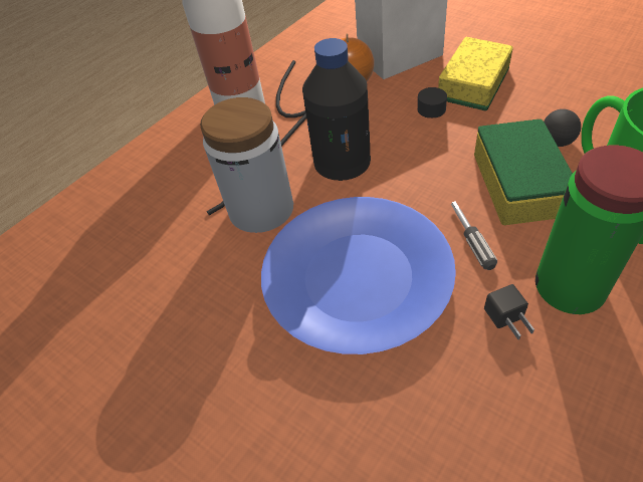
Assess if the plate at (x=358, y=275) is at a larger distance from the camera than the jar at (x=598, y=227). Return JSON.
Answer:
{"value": true}
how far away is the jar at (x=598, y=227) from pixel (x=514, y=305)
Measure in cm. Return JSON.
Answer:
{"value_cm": 10}
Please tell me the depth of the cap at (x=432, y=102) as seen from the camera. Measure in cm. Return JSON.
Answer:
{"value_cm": 60}
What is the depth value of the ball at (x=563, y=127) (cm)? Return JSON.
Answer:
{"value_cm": 53}
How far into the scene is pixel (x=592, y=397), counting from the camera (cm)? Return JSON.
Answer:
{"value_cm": 39}
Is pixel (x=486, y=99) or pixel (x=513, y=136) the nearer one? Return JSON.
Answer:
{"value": "pixel (x=513, y=136)"}
